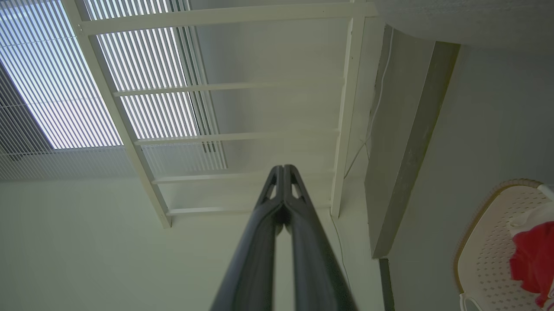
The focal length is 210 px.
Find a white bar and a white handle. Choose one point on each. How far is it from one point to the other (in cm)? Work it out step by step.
White bar: at (358, 20), depth ≈ 62.2 cm
White handle: at (464, 297), depth ≈ 39.3 cm
Offset in the image plane ≈ 69.3 cm
Depth offset = 62.2 − 39.3 = 22.9 cm
Distance = √(offset in the image plane² + depth offset²) = √(69.3² + 22.9²) = 73.0 cm
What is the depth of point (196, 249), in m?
1.035
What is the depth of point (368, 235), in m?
1.033
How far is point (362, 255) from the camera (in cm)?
100.8
